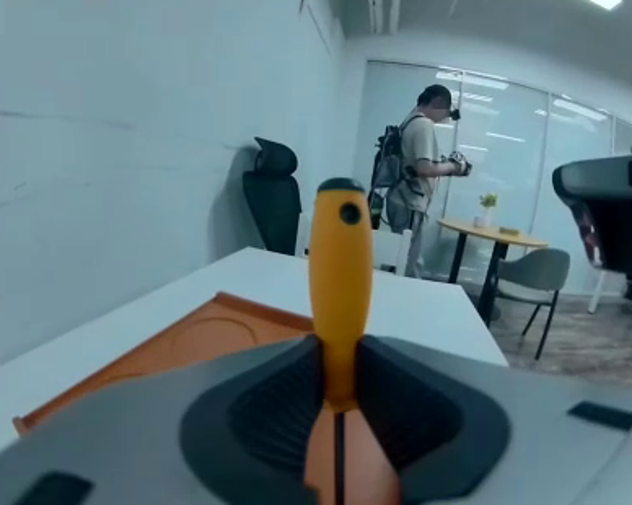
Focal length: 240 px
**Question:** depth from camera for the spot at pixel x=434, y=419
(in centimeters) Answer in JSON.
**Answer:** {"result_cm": 6.5}

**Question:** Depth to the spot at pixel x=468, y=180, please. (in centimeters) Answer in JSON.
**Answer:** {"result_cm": 227.1}

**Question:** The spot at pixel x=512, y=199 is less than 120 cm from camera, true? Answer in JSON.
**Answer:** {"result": false}

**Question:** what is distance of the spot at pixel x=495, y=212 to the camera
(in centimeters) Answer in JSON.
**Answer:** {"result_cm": 227.9}

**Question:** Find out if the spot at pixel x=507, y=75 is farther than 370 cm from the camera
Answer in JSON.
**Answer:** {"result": false}

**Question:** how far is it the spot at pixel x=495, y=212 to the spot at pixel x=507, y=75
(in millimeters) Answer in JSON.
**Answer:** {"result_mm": 1571}

